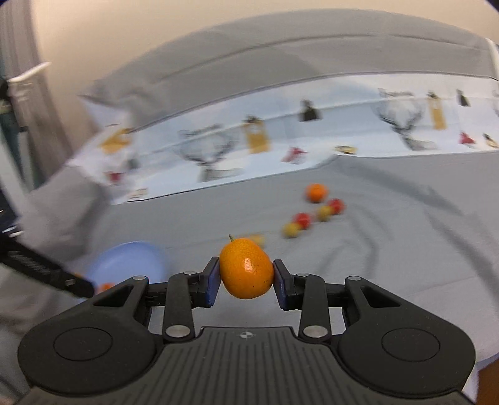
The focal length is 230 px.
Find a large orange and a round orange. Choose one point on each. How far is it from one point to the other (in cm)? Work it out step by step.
Large orange: at (246, 270), depth ≈ 12.0 cm
Round orange: at (316, 192), depth ≈ 44.4 cm
Difference in the image plane ≈ 14.8 cm
Depth difference = 44.4 - 12.0 = 32.4 cm
Distance = √(difference in the image plane² + depth difference²) = √(14.8² + 32.4²) = 35.6 cm
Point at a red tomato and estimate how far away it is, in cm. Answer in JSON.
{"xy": [302, 218], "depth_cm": 39.9}
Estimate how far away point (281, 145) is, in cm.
65.9
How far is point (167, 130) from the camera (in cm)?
67.0
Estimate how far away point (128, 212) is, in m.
0.596
